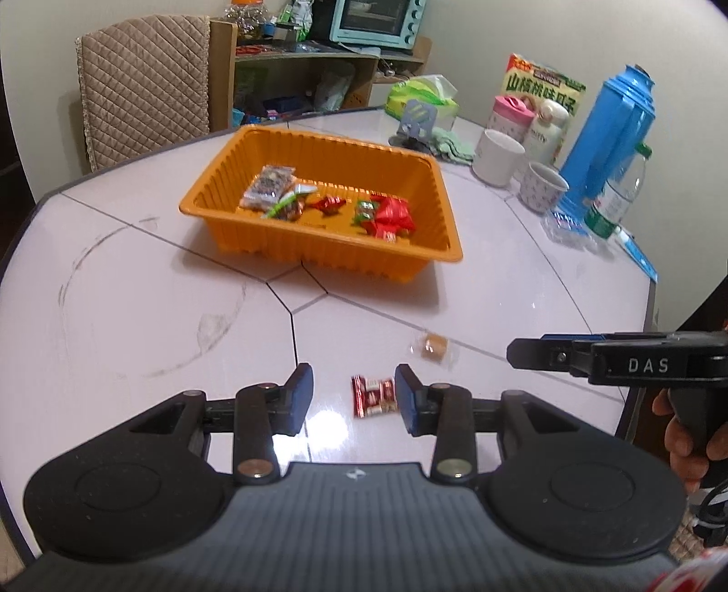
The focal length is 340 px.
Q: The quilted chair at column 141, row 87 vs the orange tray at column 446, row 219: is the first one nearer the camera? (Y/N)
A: N
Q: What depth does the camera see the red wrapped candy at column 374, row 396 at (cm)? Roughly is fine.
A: Around 26 centimeters.
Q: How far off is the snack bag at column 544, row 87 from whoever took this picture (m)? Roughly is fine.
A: I'd say 0.58 meters.
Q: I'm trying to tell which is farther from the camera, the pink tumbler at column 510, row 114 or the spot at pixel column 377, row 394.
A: Probably the pink tumbler at column 510, row 114.
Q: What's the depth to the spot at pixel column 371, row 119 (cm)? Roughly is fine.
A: Depth: 67 centimeters.
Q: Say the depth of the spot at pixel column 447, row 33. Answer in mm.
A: The spot at pixel column 447, row 33 sits about 1089 millimeters away.
